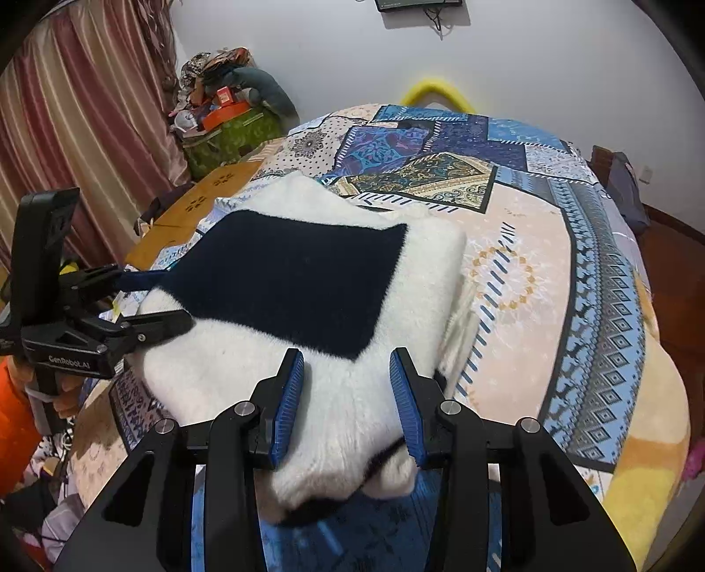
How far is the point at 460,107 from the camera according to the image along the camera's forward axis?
1019mm

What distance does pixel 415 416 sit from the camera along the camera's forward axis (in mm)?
74

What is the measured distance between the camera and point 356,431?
96mm

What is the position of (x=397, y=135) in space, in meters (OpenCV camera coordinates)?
(0.121, -0.356, 0.537)

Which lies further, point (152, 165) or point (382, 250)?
point (152, 165)

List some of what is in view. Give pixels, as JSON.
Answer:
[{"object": "yellow hoop", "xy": [436, 90]}, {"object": "curtain", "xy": [79, 123]}, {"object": "wooden board", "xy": [206, 207]}]

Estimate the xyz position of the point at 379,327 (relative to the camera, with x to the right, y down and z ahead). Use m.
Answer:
(0.017, 0.017, 0.129)

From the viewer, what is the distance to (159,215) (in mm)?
832

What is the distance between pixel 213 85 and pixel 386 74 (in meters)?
1.03

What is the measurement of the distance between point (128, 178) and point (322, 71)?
4.286 feet

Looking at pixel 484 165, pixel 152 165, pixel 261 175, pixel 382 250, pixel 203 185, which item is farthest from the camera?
pixel 152 165

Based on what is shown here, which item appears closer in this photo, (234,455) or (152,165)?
(234,455)

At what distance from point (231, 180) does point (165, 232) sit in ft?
0.86

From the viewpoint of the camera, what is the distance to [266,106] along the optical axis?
1346mm

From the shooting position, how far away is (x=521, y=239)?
0.20 metres

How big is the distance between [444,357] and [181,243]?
662mm

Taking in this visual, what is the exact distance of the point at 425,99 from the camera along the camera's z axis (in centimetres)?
107.4

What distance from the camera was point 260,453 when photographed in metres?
0.06
